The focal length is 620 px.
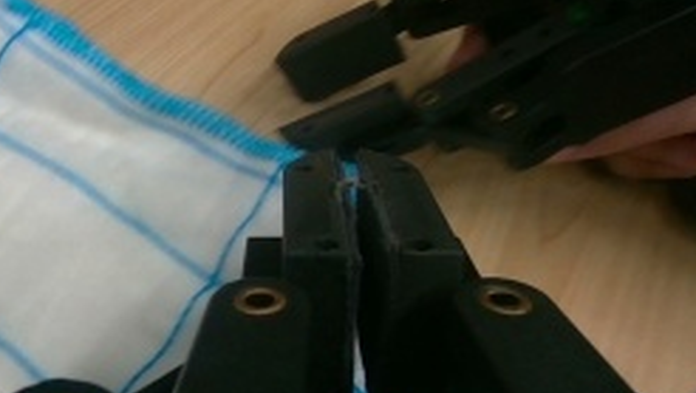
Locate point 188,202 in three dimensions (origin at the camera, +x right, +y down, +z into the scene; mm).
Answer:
(-49, 2, 183)

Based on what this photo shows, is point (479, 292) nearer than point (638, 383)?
Yes

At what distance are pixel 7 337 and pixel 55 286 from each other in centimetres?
1.9

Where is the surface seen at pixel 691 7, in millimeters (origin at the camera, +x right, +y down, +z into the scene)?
(76, -42, 143)

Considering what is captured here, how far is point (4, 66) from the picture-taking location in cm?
17.7

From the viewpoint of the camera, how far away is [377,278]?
0.274 ft

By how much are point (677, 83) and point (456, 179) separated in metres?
0.08

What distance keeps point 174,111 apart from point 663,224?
7.20 inches

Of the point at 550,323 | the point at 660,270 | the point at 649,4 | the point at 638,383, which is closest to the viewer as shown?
the point at 550,323

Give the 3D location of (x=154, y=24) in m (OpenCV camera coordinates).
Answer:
(-0.073, -0.065, 0.225)

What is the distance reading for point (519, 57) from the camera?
0.16 meters

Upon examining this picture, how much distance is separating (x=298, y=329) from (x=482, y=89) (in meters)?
0.12

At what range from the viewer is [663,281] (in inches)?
8.77

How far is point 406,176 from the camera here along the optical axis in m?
0.10

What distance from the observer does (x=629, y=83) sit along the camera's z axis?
15.3 centimetres

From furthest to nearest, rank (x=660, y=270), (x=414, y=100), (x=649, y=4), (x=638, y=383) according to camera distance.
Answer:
(x=660, y=270)
(x=638, y=383)
(x=414, y=100)
(x=649, y=4)

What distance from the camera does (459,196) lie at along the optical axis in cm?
21.9

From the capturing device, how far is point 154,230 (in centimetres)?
17.5

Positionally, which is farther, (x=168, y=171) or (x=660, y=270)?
(x=660, y=270)

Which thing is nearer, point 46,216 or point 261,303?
point 261,303

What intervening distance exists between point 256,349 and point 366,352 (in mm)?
28

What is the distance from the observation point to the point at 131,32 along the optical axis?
0.22 m

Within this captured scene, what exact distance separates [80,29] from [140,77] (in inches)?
1.27
